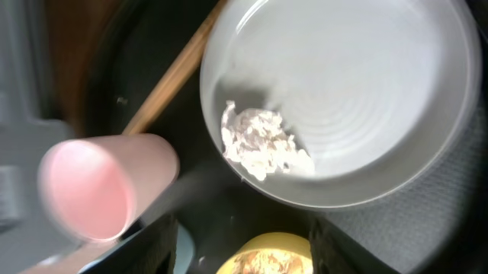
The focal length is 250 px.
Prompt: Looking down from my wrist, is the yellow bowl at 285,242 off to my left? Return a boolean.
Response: false

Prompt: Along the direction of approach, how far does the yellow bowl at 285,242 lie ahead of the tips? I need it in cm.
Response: 8.5 centimeters

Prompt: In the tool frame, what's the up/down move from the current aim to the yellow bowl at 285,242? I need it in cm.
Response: 10.2 centimeters down

